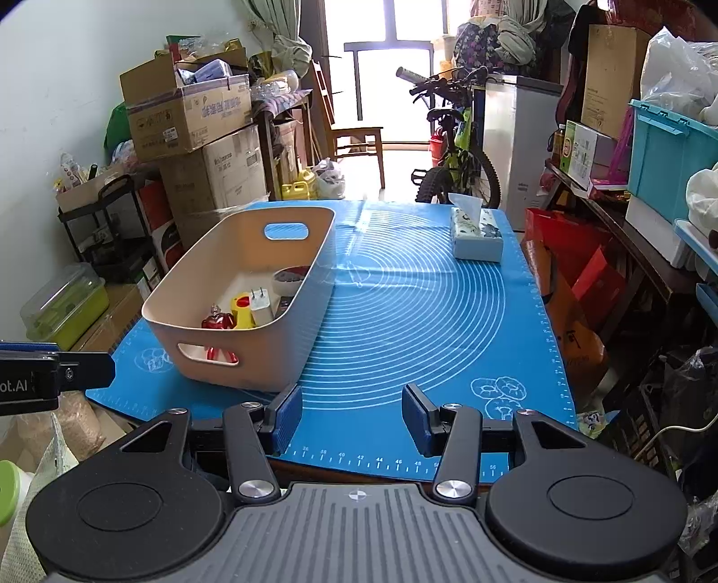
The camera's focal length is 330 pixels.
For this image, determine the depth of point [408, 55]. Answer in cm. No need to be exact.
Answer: 243 cm
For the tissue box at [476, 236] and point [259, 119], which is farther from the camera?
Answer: Point [259, 119]
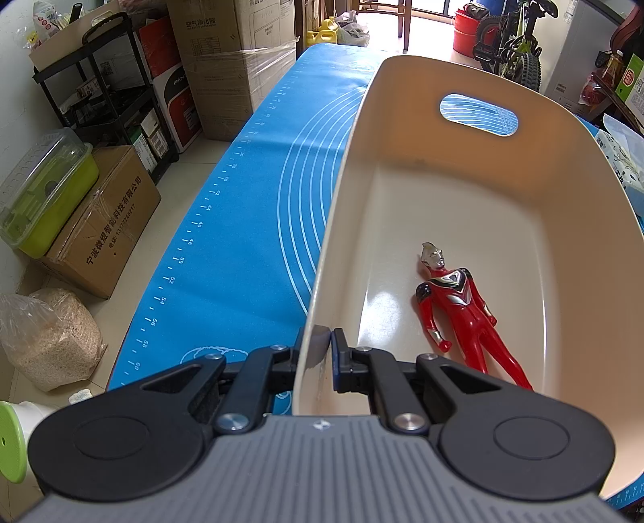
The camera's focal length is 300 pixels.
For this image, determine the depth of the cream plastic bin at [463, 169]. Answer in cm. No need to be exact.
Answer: 27 cm
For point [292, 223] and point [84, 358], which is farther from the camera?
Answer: Point [84, 358]
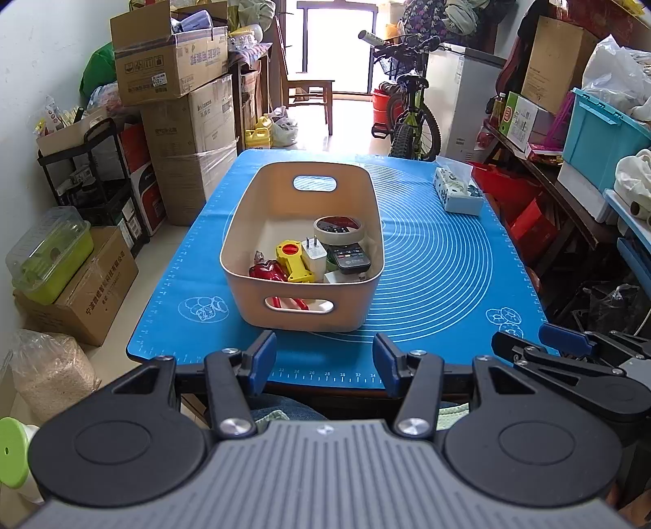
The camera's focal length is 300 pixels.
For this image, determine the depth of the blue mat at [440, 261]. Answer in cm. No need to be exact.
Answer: 53 cm
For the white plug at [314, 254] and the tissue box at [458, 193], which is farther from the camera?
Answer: The tissue box
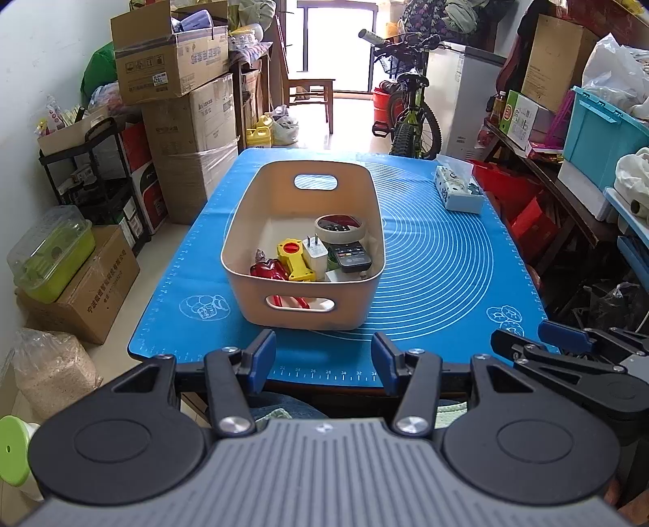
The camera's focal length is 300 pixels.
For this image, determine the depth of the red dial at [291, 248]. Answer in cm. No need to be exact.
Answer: 49 cm
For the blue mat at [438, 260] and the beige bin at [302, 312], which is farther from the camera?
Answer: The blue mat
